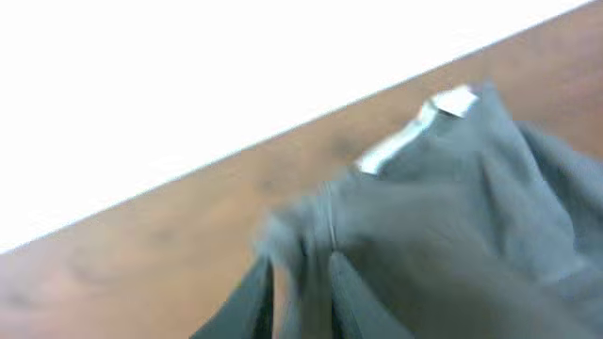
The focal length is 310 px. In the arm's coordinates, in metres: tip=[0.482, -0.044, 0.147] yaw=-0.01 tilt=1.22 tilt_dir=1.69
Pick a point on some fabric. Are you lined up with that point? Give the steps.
Fabric: at (445, 248)
Going straight down, the gripper lands: below the picture
Offset right in the picture ≈ 0.064 m
Offset up in the picture ≈ 0.076 m
Picture right, in the arm's axes = (cos(yaw), sin(yaw)) = (cos(-0.01), sin(-0.01)) = (1.000, -0.010)
Picture up, in the arm's axes = (-sin(yaw), cos(yaw)) = (0.010, 1.000)
Move = offset right * picture right + offset up * picture up = 0.064 * (1.000, -0.010) + 0.076 * (0.010, 1.000) = (0.065, 0.075) m
Target = tip + move = (0.482, -0.044) + (0.065, 0.075) = (0.547, 0.031) m
Distance to move = sqrt(0.065^2 + 0.075^2) = 0.099 m
Lined up (within 0.02 m)? 0.099 >= 0.02, so no
